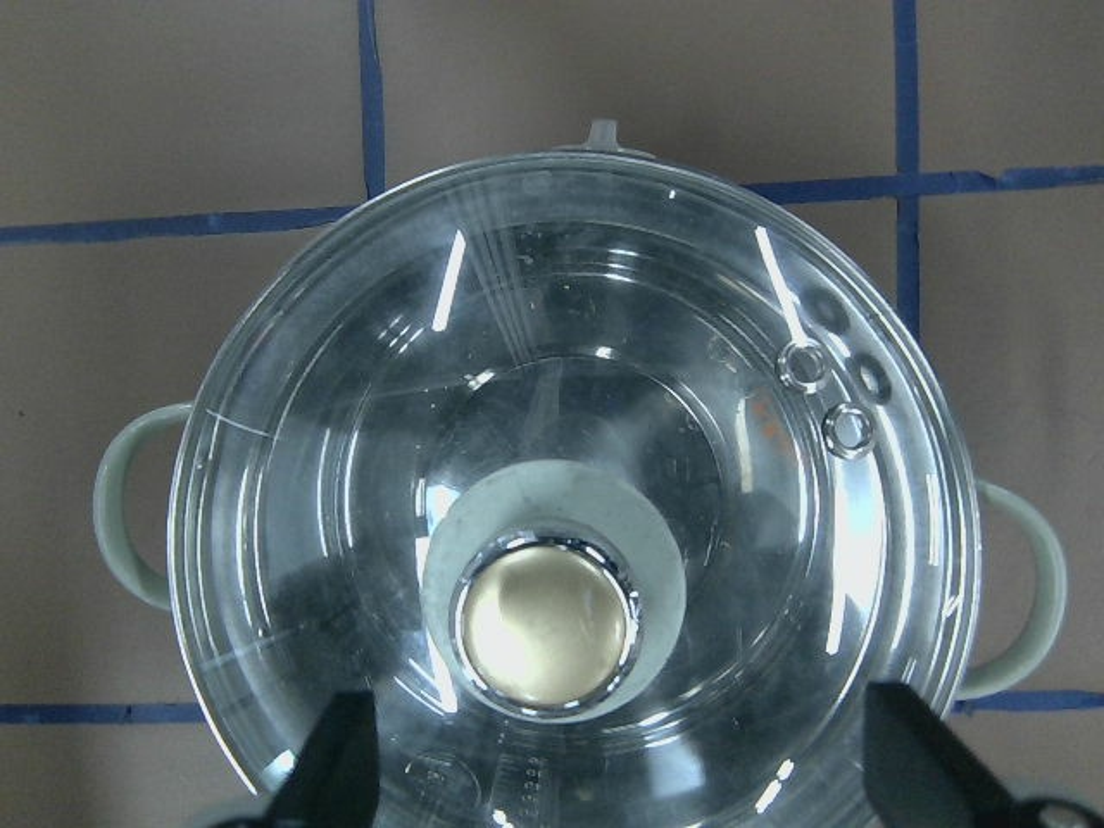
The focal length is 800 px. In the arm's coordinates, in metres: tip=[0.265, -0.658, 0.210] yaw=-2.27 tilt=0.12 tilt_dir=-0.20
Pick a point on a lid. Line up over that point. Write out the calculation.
Lid: at (649, 577)
Going straight down, the gripper lands at: (614, 684)
Offset right in the image ≈ 0.008 m
Offset up in the image ≈ 0.020 m
Image right, in the arm's axes = (cos(yaw), sin(yaw)) = (cos(-2.27), sin(-2.27)) = (-0.644, -0.765)
Image up, in the arm's axes = (-sin(yaw), cos(yaw)) = (0.765, -0.644)
Move = offset right × image right + offset up × image up = 0.008 × (-0.644, -0.765) + 0.020 × (0.765, -0.644) = (0.010, -0.019) m
New position = tip + move = (0.265, -0.658) + (0.010, -0.019) = (0.275, -0.677) m
Length of the move = √(0.010² + (-0.019)²) = 0.021 m
Lined up to begin with (within 0.02 m)? 0.021 ≥ 0.02, so no
